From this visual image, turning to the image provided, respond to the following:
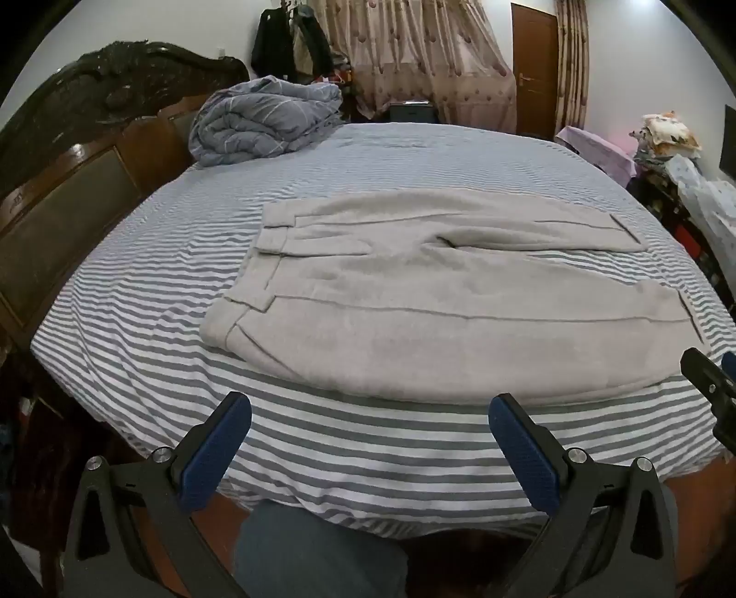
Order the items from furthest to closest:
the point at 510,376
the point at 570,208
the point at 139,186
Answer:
1. the point at 139,186
2. the point at 570,208
3. the point at 510,376

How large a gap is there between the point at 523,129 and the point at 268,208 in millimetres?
3789

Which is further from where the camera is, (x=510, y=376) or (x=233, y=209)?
(x=233, y=209)

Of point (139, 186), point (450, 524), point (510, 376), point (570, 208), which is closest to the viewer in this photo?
point (450, 524)

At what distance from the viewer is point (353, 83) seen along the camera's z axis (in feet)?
8.487

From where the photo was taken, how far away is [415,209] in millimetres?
489

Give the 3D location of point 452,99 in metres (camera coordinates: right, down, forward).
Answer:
(0.985, -2.533, 2.583)

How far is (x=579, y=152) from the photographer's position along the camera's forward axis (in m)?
1.913

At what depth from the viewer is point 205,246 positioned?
0.469 m

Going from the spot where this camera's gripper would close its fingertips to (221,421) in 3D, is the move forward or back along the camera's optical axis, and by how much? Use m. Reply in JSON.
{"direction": "back", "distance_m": 0.044}

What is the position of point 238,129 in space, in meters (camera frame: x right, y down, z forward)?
(-0.513, -0.714, 0.861)

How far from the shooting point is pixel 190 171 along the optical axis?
937 millimetres

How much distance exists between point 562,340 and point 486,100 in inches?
142.17

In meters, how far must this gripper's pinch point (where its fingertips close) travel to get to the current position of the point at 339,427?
0.152

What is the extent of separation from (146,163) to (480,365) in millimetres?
1360

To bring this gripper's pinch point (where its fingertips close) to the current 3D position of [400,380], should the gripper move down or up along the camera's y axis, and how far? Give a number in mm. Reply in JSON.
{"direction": "down", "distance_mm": 31}

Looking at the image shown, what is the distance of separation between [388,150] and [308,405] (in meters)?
0.834

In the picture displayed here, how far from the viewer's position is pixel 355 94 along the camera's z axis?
2.694 metres

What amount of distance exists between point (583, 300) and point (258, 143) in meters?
1.088

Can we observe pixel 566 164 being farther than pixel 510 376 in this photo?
Yes

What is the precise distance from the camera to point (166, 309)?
36.6 centimetres

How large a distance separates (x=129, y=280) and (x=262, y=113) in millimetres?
771

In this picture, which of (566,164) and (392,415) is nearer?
(392,415)

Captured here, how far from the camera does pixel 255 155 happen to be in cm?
90.2

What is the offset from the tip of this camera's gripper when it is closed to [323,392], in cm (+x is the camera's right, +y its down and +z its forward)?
(-4.6, 4.5, 14.8)

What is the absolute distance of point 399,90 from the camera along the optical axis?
2617mm

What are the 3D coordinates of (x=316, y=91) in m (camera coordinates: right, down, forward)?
(-0.251, -1.056, 1.046)
